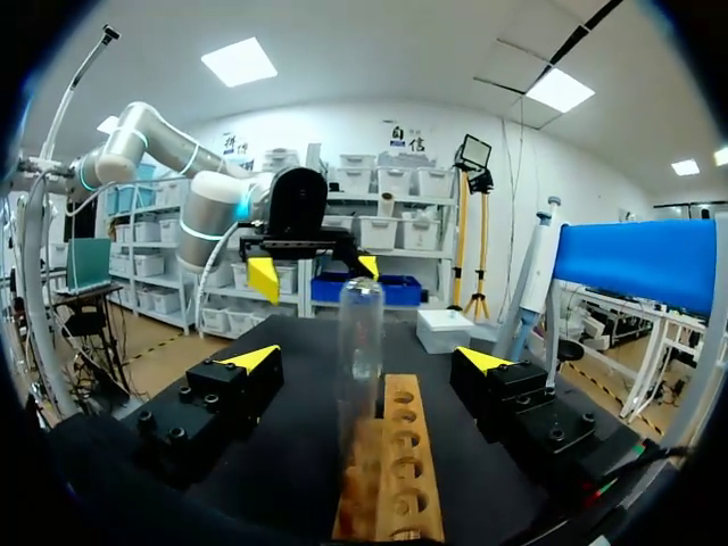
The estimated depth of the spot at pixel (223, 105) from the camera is 6.6 ft.
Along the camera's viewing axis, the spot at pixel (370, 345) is 0.3 ft out.
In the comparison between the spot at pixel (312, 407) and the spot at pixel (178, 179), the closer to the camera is the spot at pixel (312, 407).
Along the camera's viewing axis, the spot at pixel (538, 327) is 6.3 ft out.
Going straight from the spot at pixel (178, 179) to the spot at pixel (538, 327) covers 13.2 ft.
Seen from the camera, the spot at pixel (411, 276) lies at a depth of 7.4 ft.
